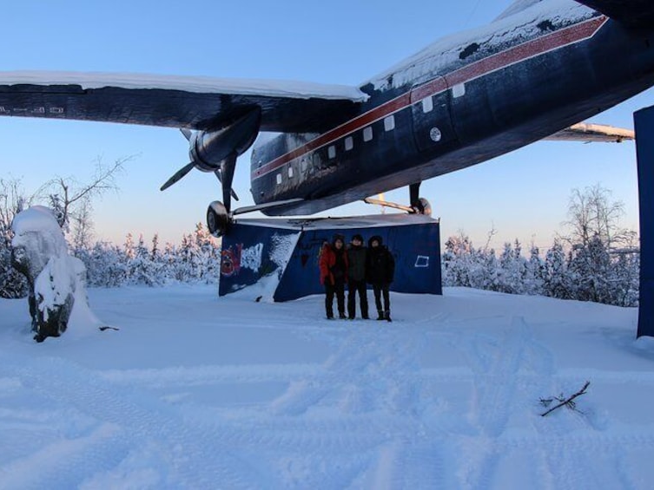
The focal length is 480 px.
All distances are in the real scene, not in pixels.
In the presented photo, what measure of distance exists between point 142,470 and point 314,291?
8.84 meters

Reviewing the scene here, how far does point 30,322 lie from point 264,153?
9176 mm

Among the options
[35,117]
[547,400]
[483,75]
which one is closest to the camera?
[547,400]

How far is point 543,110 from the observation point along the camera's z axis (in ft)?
25.0

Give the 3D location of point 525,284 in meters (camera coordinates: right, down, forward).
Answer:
(9.75, 1.96, 23.86)

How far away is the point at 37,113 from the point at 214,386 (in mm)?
9192

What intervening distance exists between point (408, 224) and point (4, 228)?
16.4m

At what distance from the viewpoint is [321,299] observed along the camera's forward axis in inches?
426

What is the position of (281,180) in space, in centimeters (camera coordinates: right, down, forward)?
(-130, -184, 1378)

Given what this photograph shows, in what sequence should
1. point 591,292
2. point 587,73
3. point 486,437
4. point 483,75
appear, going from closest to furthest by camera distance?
1. point 486,437
2. point 587,73
3. point 483,75
4. point 591,292

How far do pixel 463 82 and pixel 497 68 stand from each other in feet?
2.19

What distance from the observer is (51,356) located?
4.88 metres

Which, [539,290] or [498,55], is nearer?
[498,55]

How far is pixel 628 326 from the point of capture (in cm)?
745

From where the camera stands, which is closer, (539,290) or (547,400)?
(547,400)

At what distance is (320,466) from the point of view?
101 inches

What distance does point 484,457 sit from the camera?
108 inches

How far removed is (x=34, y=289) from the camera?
6.04 m

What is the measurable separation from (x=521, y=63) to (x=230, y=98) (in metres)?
5.90

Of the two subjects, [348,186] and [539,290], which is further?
[539,290]

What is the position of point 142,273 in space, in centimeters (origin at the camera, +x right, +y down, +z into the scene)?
(-842, 131, 2189)

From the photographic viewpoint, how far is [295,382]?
405 centimetres

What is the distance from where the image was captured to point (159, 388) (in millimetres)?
3850
